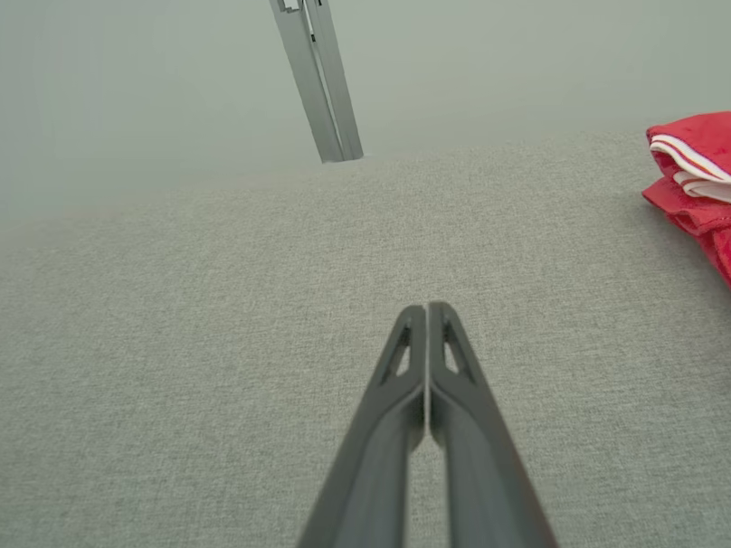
farther target (the point at (157, 377), the point at (487, 204)) = point at (487, 204)
farther target (the point at (11, 201), the point at (551, 165)) = point at (11, 201)
farther target (the point at (280, 265), the point at (366, 196)) = point at (366, 196)
camera range to the point at (322, 325) (inches) = 11
straight-line distance the point at (487, 204) to the point at (551, 165) (inches) = 3
